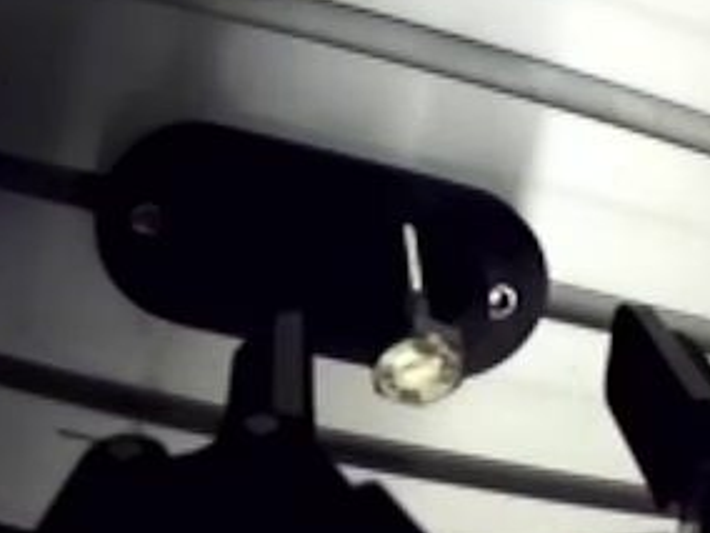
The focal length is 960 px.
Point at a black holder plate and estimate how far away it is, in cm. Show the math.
Pixel: (253, 221)
Edge pixels: (97, 202), (544, 301)
Size in pixels = sqrt((544 - 97)^2 + (301 - 202)^2) = 458 px
Physical size: about 10.3 cm
Distance = focal length * physical size / size in pixels = 960 * 10.3 / 458 = 21.6 cm
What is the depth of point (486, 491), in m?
0.243
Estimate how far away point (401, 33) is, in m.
0.213
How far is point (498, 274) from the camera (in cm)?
21.3
